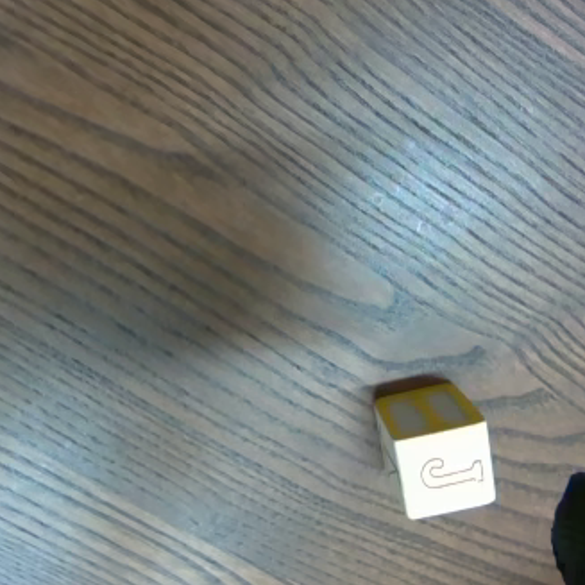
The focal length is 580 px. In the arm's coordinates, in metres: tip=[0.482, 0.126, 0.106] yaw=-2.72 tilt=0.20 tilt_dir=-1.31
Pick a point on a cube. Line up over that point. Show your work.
Cube: pixel (432, 424)
Where the gripper would land: (234, 316)
Error right in the image: about 0.063 m
Error up in the image: about -0.029 m
Image right, in the arm's axes = (cos(yaw), sin(yaw)) = (cos(-2.72), sin(-2.72)) = (-0.912, -0.409)
Image up, in the arm's axes = (-sin(yaw), cos(yaw)) = (0.409, -0.912)
Move = error right * image right + error up * image up = 0.063 * (-0.912, -0.409) + (-0.029) * (0.409, -0.912) = (-0.069, 0.001) m
Goal = tip + move = (0.482, 0.126) + (-0.069, 0.001) = (0.413, 0.127) m
Length of the move = sqrt((-0.069)^2 + 0.001^2) = 0.069 m
Lined up before the move (within 0.02 m)? 0.069 >= 0.02, so no
